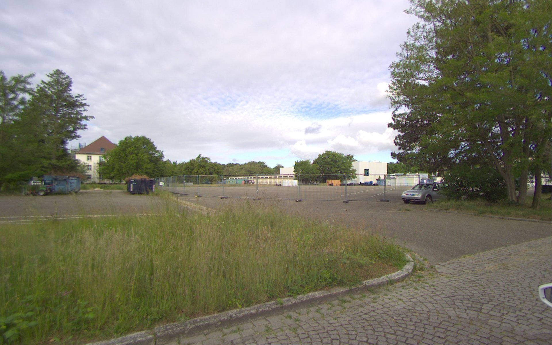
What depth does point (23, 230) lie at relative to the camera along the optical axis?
5986 millimetres

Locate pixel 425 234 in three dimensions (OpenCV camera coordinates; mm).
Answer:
(4132, 1618, 7935)

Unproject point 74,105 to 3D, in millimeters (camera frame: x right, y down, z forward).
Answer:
(-54901, -17832, 76449)

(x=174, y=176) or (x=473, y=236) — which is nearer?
(x=473, y=236)

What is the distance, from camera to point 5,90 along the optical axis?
22.9 meters

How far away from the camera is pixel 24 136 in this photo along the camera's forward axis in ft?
74.2

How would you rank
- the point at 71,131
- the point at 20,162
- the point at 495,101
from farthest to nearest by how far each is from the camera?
1. the point at 71,131
2. the point at 20,162
3. the point at 495,101

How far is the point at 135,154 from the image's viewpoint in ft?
235

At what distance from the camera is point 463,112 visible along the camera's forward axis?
42.9 feet

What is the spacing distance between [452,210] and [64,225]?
15.3 m

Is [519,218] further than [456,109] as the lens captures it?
No

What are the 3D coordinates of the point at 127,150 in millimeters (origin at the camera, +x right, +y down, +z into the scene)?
(-38715, -5956, 72615)

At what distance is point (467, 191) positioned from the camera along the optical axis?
16543 mm

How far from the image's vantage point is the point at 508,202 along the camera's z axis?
14532 millimetres

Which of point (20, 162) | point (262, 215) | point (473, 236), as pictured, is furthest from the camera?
point (20, 162)

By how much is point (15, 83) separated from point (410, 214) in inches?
1239

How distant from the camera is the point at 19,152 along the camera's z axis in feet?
73.1

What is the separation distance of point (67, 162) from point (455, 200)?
85594 mm

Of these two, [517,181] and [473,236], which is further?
[517,181]

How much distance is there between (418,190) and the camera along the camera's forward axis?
18.8 meters

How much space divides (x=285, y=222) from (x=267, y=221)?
57cm

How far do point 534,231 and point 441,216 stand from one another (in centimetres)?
306

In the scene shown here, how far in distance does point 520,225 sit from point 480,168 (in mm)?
8914
